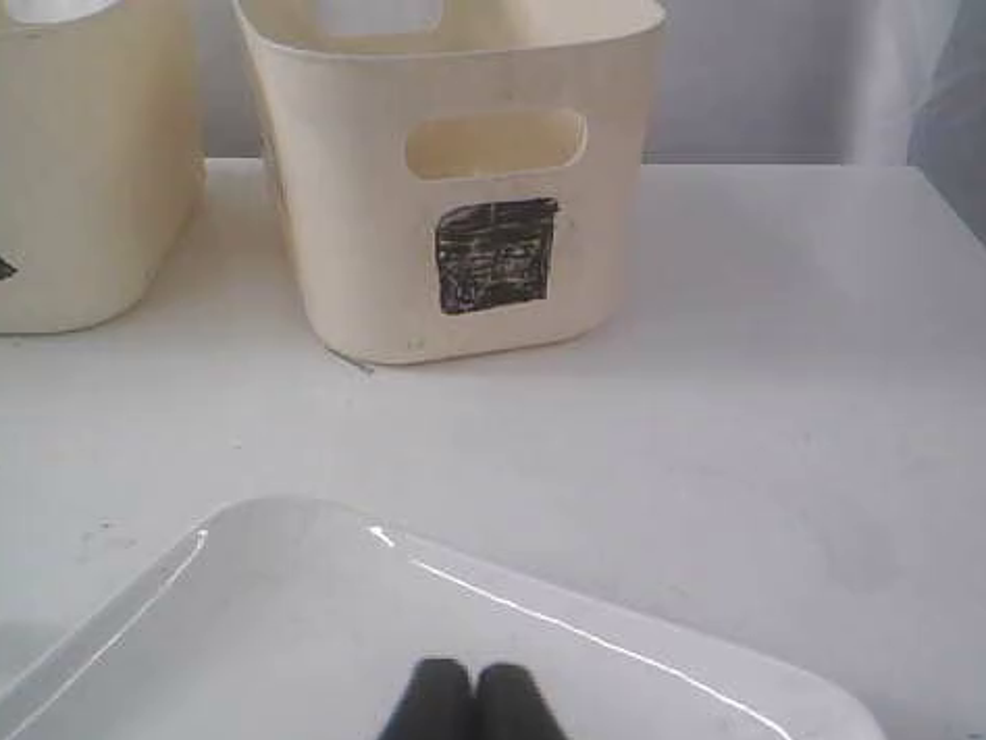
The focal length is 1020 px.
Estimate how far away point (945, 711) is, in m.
0.331
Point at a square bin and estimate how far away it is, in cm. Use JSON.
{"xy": [452, 179], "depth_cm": 44.0}
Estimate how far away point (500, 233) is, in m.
0.466
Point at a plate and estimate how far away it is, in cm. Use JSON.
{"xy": [225, 707], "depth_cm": 33.8}
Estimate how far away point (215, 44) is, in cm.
72.6
